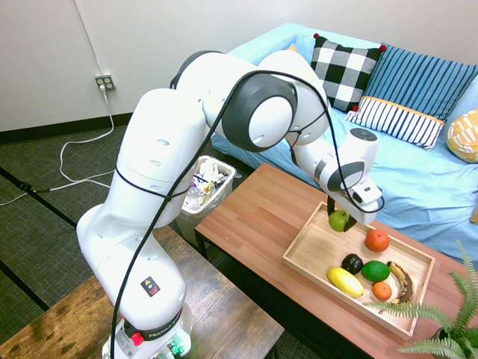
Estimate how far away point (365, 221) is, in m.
0.797
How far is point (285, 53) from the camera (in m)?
0.455
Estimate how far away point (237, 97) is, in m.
0.363
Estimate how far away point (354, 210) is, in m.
0.827
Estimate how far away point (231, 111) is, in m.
0.368
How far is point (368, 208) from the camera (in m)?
0.775
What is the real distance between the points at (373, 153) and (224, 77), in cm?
48.7
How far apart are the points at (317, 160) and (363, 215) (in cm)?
21.6
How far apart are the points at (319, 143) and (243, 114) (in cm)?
42.6
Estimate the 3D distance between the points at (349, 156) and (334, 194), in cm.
22.2
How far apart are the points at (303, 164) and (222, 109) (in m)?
0.422
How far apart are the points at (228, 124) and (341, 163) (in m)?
0.399
